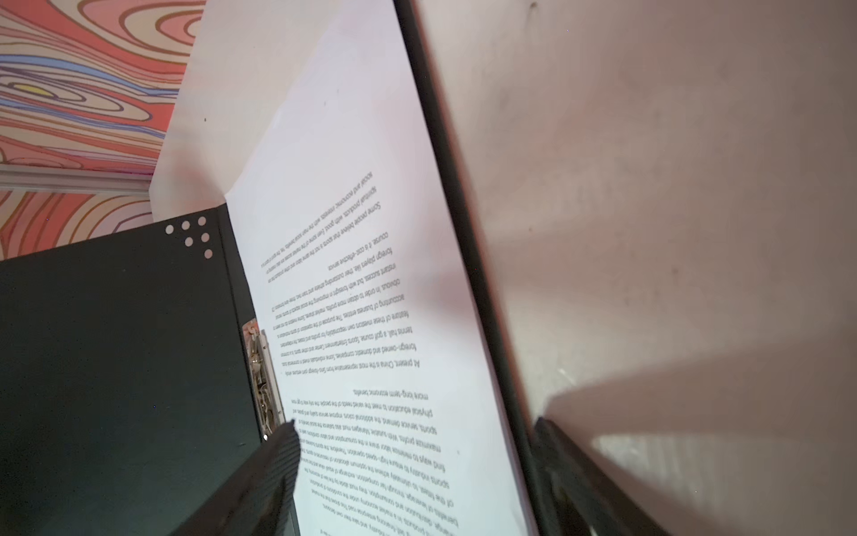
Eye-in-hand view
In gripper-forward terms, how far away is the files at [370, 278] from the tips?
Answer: Around 6.4 centimeters
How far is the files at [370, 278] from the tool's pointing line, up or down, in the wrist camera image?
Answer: 1.9 centimeters up
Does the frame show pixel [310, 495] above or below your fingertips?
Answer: Below
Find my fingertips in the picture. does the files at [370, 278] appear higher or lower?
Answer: Higher
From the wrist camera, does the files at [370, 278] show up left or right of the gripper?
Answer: Left
